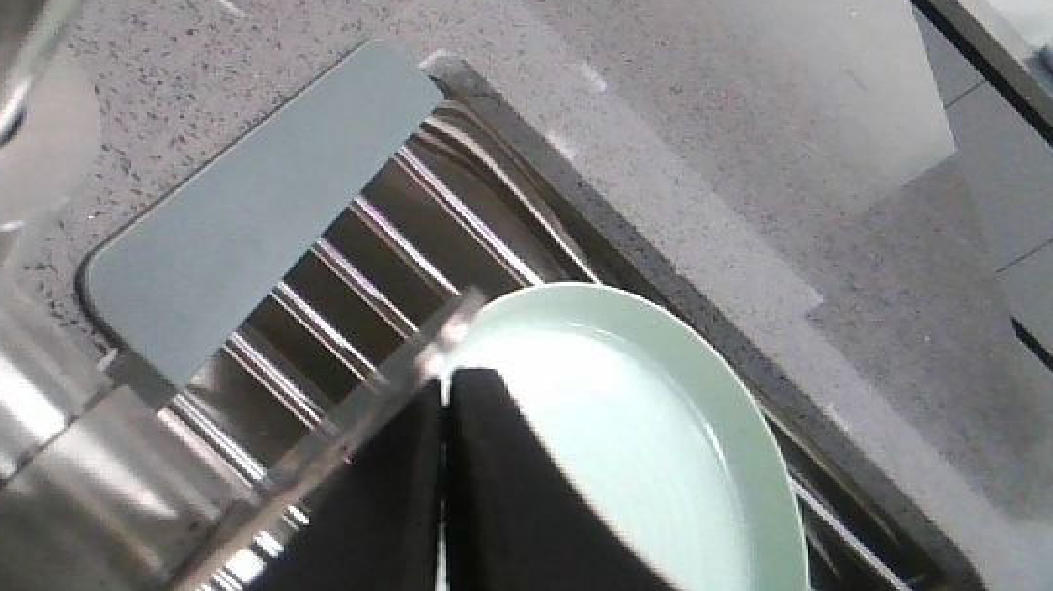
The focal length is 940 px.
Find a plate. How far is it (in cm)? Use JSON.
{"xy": [650, 423], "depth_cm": 38.7}
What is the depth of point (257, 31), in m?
0.352
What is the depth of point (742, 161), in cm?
57.9
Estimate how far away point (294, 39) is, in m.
0.364
